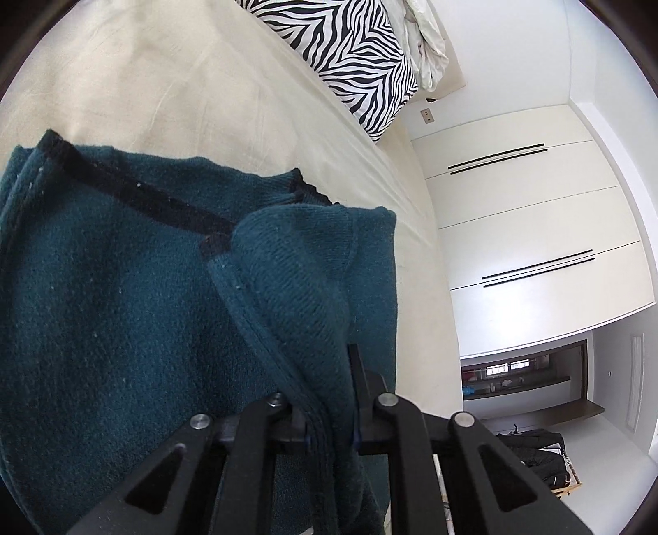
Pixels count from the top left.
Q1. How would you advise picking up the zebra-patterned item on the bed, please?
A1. Pinch its soft edge and lift gently.

Q2. Compute the depth of the dark teal knit garment at (123, 296) in camera coordinates. A rough figure will do.
A2. About 9 centimetres from the camera.

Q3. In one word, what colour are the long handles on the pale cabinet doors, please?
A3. Black

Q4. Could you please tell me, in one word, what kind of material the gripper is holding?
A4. Fabric

Q5. How far is the point at (145, 322) from where the picture was taken? A rough figure will do.
A5. Roughly 9 centimetres.

